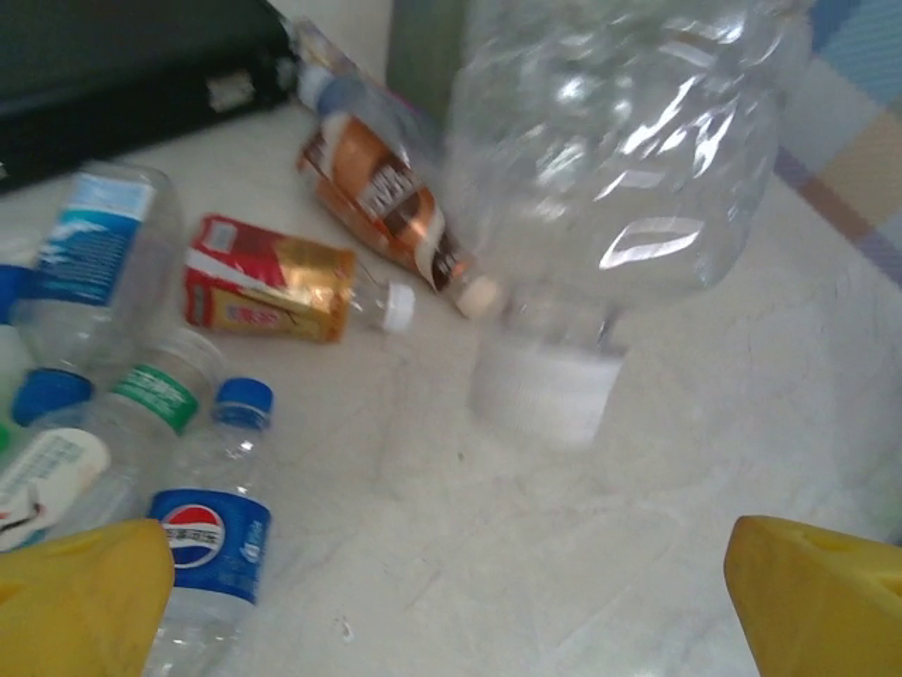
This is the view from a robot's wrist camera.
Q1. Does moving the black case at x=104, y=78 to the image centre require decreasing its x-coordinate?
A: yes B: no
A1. B

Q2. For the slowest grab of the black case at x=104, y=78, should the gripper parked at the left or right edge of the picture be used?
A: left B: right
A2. B

